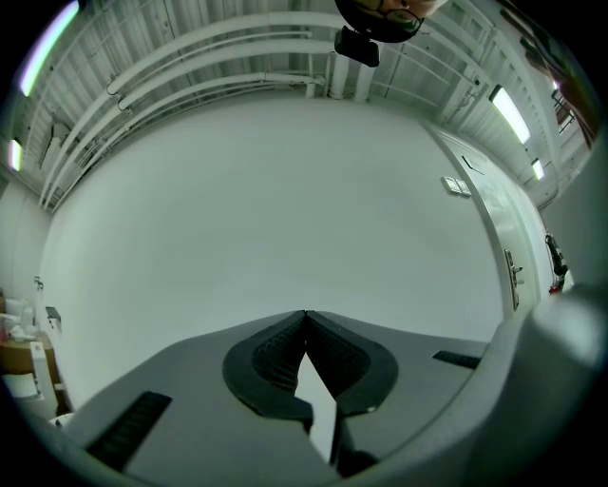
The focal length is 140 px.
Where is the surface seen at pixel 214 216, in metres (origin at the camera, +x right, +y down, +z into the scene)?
(-0.247, -0.075, 0.355)

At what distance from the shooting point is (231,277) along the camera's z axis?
29.6cm

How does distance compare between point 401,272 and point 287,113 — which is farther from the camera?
point 287,113

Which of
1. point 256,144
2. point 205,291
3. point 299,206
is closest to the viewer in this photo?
point 205,291

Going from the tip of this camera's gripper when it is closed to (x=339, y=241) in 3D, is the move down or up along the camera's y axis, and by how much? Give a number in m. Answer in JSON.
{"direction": "up", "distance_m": 0.059}

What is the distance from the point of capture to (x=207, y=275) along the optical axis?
0.295 meters

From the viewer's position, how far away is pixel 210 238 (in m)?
0.329

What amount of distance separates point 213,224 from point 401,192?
593mm

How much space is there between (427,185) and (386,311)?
545mm

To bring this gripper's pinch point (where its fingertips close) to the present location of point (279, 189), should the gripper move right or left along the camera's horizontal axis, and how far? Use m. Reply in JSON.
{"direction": "left", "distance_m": 0.076}

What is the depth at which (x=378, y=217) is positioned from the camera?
36.9cm

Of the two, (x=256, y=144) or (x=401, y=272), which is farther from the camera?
(x=256, y=144)

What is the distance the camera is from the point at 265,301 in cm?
28.2

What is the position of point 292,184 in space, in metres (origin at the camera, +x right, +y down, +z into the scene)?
(-0.034, -0.173, 0.398)

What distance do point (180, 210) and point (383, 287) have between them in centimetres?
61.5

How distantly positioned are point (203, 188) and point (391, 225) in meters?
0.586

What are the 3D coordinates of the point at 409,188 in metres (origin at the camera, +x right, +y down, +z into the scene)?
(0.386, -0.200, 0.436)

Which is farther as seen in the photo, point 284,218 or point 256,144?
point 256,144

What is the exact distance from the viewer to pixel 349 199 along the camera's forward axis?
385 mm

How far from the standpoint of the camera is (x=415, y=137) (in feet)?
1.939

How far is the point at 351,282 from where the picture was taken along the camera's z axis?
30.3 cm

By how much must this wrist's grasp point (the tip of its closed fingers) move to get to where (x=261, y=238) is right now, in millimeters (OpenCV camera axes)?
(-108, -66, 221)

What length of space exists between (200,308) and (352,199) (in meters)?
0.477

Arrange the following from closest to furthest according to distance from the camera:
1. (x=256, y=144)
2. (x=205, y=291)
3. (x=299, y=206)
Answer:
1. (x=205, y=291)
2. (x=299, y=206)
3. (x=256, y=144)

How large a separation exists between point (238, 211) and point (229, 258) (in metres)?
0.129

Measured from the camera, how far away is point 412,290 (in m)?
0.306

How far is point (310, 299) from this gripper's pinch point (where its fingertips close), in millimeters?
188
